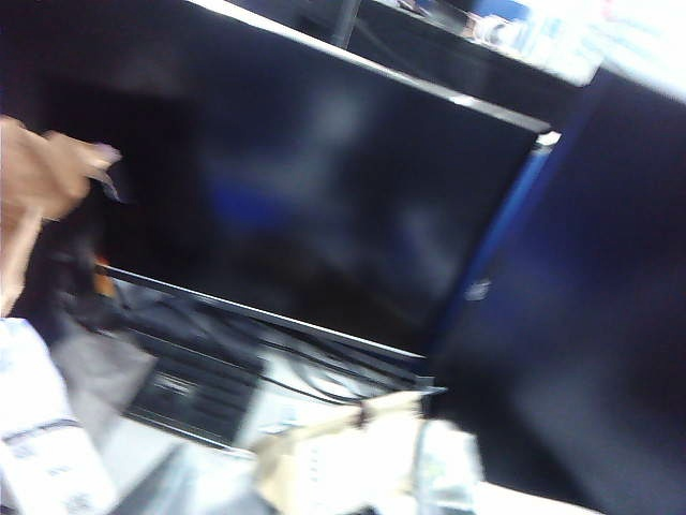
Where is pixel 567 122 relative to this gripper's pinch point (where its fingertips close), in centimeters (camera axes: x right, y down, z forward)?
(21.3, -16.1, 36.1)

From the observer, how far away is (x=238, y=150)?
1.813 ft

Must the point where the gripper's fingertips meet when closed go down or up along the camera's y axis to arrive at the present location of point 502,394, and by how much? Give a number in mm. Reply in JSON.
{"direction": "down", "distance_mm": 132}

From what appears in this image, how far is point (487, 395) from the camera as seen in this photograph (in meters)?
0.61

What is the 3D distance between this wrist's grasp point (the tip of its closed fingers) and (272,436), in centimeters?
52.4

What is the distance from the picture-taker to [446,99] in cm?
50.6

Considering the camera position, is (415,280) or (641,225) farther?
(415,280)

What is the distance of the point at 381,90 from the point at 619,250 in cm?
28.3

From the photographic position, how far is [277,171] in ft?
1.85

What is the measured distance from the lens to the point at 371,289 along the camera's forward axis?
0.64m

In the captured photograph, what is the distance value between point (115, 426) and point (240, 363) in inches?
6.96

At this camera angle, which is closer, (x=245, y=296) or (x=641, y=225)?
(x=641, y=225)

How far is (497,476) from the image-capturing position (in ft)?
2.11

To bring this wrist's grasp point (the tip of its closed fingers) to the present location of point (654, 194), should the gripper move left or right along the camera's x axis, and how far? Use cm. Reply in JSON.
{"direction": "right", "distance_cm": 28.2}

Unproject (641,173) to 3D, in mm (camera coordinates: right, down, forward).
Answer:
(261, -74, 438)

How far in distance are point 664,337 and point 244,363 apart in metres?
0.53

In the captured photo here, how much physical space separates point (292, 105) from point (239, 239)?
186 millimetres

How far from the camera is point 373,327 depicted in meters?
0.68

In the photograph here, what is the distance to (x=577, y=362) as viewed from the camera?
21.04 inches

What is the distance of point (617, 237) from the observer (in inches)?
18.41

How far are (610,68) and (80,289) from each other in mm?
604

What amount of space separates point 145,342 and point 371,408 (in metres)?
0.34

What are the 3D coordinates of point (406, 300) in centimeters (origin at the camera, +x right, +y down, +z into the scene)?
(7.7, 6.0, 64.7)

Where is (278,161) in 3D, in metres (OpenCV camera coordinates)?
(-0.081, -0.108, 0.556)
